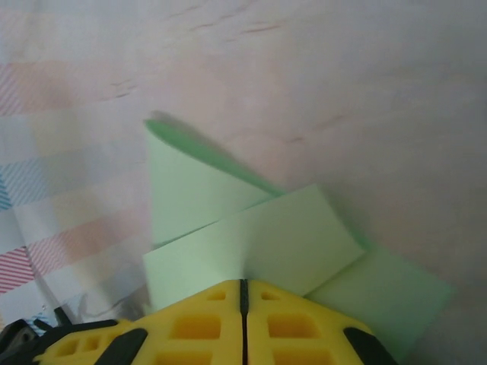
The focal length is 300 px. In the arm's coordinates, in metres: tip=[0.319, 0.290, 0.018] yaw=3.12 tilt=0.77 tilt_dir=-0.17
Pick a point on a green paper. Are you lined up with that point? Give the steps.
Green paper: pixel (383, 290)
Where the gripper would land if it went straight down: (250, 292)
Error right in the image ≈ 0.039 m
Error up in the image ≈ 0.023 m
Image right, in the arm's axes = (cos(yaw), sin(yaw)) = (cos(3.12), sin(3.12)) = (-1.000, 0.022)
Image up, in the arm's axes = (-sin(yaw), cos(yaw)) = (-0.022, -1.000)
Move = error right × image right + error up × image up = 0.039 × (-1.000, 0.022) + 0.023 × (-0.022, -1.000) = (-0.040, -0.022) m
New position = tip + move = (0.319, 0.290) + (-0.040, -0.022) = (0.279, 0.268) m
Length of the move = √((-0.040)² + (-0.022)²) = 0.046 m
Lined up (within 0.02 m)? 0.046 ≥ 0.02, so no
